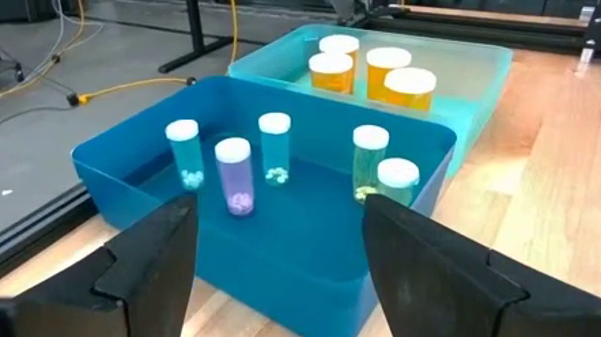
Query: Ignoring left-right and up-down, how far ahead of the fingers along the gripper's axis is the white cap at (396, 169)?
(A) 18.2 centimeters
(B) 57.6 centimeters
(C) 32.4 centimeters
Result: (A)
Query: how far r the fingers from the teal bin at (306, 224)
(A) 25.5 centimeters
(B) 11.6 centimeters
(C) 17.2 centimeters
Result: (A)
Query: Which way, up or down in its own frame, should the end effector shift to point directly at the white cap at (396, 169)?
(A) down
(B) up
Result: (A)
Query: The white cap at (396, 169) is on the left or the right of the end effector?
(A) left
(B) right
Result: (B)
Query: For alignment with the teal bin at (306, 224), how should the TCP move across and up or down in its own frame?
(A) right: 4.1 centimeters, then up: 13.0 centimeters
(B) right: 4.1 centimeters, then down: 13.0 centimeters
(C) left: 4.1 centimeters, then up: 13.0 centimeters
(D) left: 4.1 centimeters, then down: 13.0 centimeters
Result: (B)
